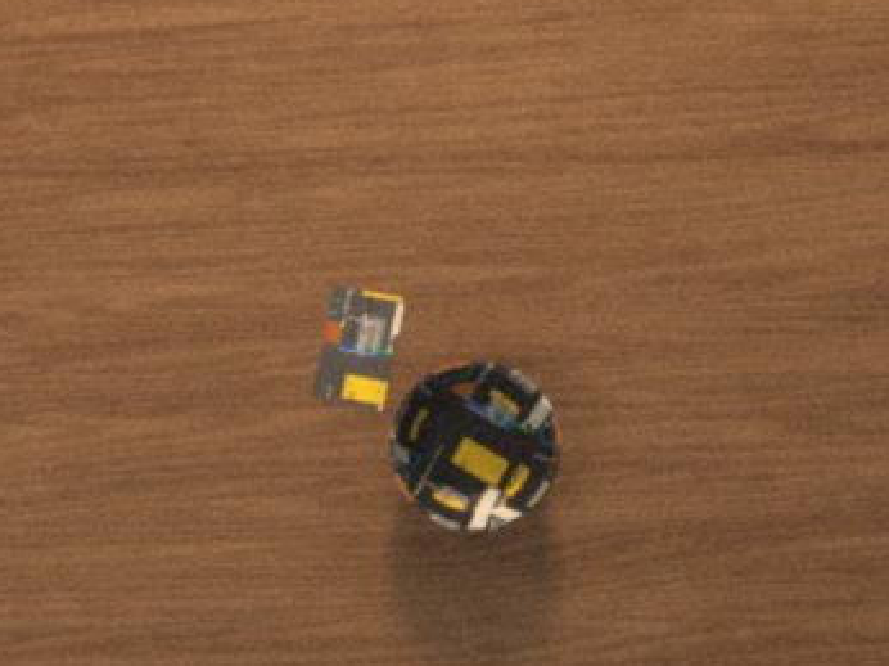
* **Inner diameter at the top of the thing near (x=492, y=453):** 0.115 m
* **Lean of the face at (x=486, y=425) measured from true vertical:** 89 degrees
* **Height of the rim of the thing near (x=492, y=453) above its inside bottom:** 0.043 m
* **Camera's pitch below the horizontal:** 81 degrees
